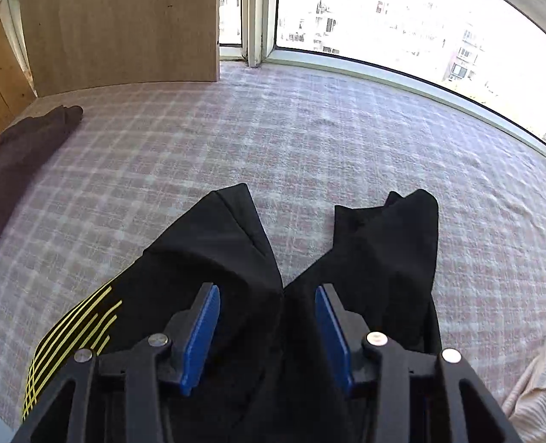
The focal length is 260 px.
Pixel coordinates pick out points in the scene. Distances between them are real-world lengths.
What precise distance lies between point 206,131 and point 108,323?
9.75 inches

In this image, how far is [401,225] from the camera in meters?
0.220

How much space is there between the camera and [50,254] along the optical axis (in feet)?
0.666

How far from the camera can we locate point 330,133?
1.064 ft

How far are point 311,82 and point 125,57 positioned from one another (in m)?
0.350

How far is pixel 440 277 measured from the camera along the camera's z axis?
0.720 ft

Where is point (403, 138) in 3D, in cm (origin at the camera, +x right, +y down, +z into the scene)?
(18.8, -11.9, 33.5)

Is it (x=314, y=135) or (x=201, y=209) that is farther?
(x=314, y=135)

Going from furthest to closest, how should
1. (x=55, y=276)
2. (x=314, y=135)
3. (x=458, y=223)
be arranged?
1. (x=314, y=135)
2. (x=458, y=223)
3. (x=55, y=276)

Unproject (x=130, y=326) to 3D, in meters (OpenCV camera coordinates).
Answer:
(-0.100, 0.074, 0.156)

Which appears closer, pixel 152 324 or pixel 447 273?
pixel 152 324

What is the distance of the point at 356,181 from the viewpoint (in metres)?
0.280

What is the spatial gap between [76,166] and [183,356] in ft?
1.074

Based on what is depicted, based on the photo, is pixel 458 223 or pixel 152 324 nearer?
pixel 152 324

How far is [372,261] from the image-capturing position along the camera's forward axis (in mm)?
195

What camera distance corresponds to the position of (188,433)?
0.426 ft

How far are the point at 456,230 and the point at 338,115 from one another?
0.222m

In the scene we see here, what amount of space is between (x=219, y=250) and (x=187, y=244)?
0.080 ft

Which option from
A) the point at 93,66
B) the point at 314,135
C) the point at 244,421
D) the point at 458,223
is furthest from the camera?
the point at 93,66

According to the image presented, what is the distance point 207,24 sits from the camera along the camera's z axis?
1.071 ft

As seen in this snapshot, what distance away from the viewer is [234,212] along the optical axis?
21.9cm

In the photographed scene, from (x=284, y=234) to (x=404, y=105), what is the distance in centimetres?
34.6

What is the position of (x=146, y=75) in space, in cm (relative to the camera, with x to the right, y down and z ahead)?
(-23.6, -27.5, 40.0)
